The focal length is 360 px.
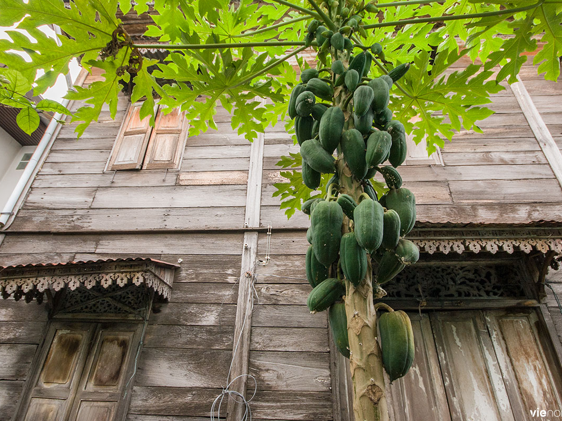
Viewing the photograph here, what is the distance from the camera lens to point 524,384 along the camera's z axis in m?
3.02

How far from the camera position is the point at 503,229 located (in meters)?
2.97

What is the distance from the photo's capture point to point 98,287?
364 cm

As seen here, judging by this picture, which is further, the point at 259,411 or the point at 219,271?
the point at 219,271

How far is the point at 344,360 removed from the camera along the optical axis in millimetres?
3199

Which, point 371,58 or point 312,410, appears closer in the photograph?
point 371,58

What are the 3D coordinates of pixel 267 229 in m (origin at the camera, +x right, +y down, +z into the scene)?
(-0.15, 0.21, 3.98)

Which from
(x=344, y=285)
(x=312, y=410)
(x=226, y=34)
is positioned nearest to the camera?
(x=344, y=285)

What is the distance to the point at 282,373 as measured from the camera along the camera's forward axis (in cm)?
324

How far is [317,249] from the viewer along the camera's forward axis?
1139 mm

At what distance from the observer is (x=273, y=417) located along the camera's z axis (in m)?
3.08

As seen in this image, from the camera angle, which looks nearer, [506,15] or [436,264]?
[506,15]

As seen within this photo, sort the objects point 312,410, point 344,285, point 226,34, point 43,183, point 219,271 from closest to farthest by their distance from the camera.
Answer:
point 344,285, point 226,34, point 312,410, point 219,271, point 43,183

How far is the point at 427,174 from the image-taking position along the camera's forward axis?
4.35 metres

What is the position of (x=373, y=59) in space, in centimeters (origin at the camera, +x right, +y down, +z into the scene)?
(42, -68, 161)

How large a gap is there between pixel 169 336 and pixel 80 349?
0.90 metres

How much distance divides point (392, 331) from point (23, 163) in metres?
9.18

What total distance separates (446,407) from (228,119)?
4.22m

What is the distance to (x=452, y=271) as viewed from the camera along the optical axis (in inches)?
137

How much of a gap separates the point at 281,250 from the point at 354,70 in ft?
8.75

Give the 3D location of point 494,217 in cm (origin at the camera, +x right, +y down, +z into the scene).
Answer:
(240, 8, 399)

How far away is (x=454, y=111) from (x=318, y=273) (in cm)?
132

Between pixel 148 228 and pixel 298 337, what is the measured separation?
7.09 feet
